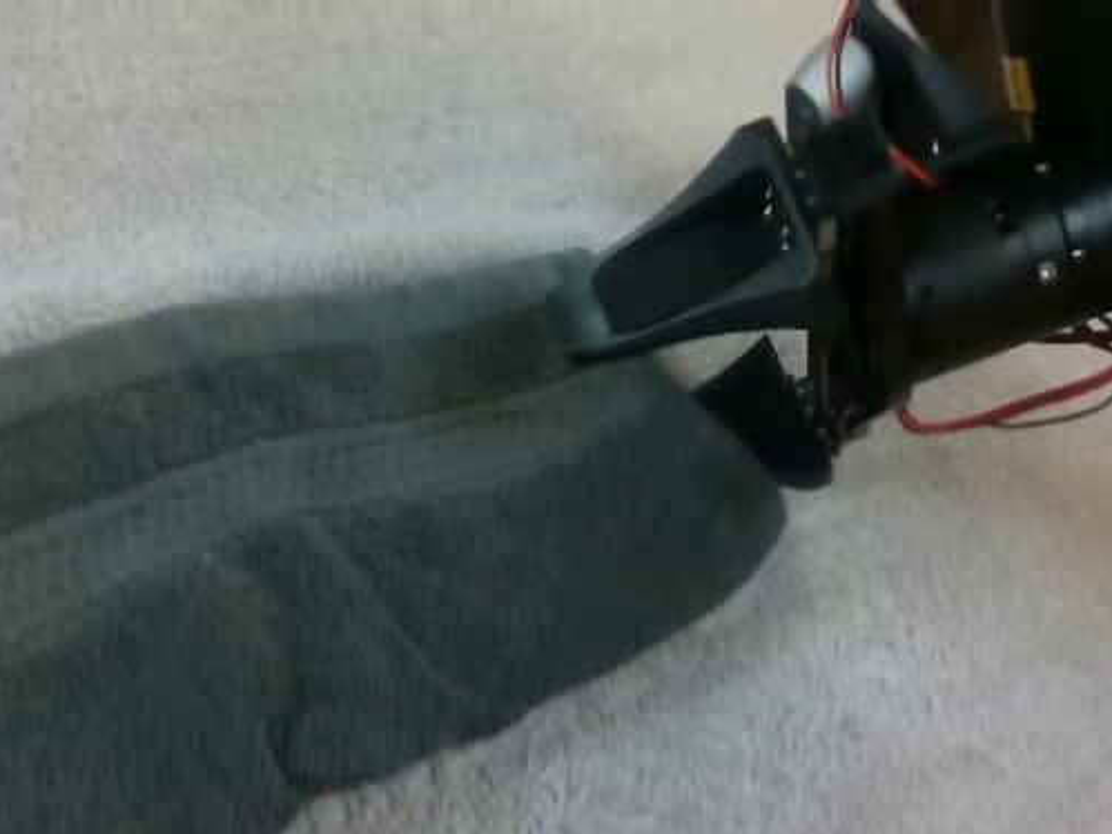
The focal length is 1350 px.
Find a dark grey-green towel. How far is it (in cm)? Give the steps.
Pixel: (212, 567)
Edge pixels: (83, 338), (358, 784)
Size in the image = √((358 - 83)² + (784 - 338)²) = 524 px
Physical size ≈ 12.0 cm
Distance from the camera = focal length × physical size / size in the image = 1350 × 12.0 / 524 = 30.9 cm
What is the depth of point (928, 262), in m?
0.312
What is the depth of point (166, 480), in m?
0.303
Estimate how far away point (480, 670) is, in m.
0.324
